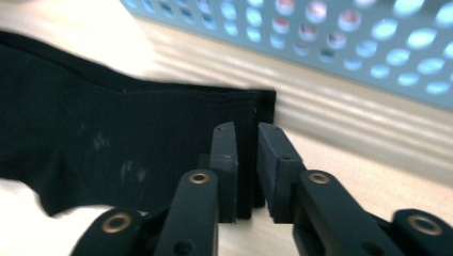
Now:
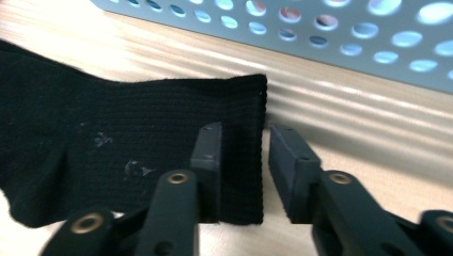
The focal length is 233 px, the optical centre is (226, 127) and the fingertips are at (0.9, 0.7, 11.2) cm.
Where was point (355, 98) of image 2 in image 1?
[353, 104]
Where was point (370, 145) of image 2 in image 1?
[364, 143]
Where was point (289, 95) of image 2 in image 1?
[298, 99]
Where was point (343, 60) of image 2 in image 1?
[347, 72]
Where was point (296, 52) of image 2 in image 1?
[306, 64]
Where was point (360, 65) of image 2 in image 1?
[361, 77]
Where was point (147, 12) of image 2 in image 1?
[180, 23]
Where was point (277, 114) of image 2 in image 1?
[287, 114]
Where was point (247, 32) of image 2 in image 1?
[268, 46]
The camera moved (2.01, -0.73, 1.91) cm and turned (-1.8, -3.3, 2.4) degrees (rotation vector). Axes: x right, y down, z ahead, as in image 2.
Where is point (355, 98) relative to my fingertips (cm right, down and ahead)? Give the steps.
Same point in image 1: (353, 104)
Lens distortion: small
Without the rotation = (353, 104) rotated by (1.8, 3.3, -2.4) degrees = (370, 90)
Shift in x = 370 - 355 = 15 px
Pixels from centre = 370 - 226 = 144 px
Depth = (focal length * move right - pixels from centre * move ahead) / shift = (233 * 2.01 - 144 * 1.91) / 15 = (468.33 - 275.04) / 15 = 193.29 / 15 = 12.9 cm
Right of the camera = (x - centre x) * depth / focal length = (355 - 226) * 12.9 / 233 = 7.1 cm
Down from the camera = (y - centre y) * depth / focal length = (98 - 127) * 12.9 / 233 = -1.6 cm
From the fingertips = (right, down, depth) - fingertips = (7.1, -1.6, 12.9) - (0.9, 0.7, 11.2) = (6.2, -2.3, 1.7) cm
Is that point where the fingertips would close? no
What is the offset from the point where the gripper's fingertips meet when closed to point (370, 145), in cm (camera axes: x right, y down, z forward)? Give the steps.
Same point in image 1: (364, 143)
Lens distortion: small
Without the rotation = (364, 143) rotated by (1.8, 3.3, -2.4) degrees = (383, 130)
Shift in y = 130 - 145 = -15 px
Pixels from centre = 130 - 127 = 3 px
Depth = (focal length * move down - pixels from centre * move ahead) / shift = (233 * (-0.73) - 3 * 1.91) / (-15) = (-170.09 - 5.73) / (-15) = -175.82 / (-15) = 11.7 cm
Right of the camera = (x - centre x) * depth / focal length = (370 - 226) * 11.7 / 233 = 7.2 cm
Down from the camera = (y - centre y) * depth / focal length = (145 - 127) * 11.7 / 233 = 0.9 cm
From the fingertips = (right, down, depth) - fingertips = (7.2, 0.9, 11.7) - (0.9, 0.7, 11.2) = (6.3, 0.2, 0.5) cm
Is that point where the fingertips would close? no
